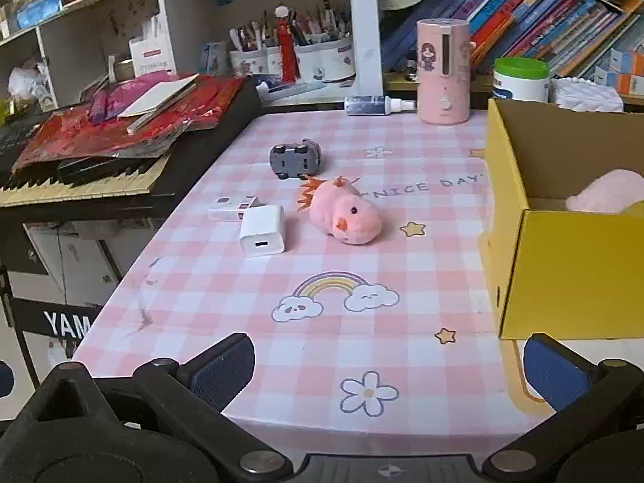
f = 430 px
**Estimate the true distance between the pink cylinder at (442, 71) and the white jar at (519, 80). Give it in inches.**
Approx. 4.7 inches

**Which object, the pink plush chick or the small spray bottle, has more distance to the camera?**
The small spray bottle

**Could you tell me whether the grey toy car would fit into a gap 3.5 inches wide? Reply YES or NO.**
YES

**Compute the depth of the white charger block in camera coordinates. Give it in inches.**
Approx. 15.6 inches

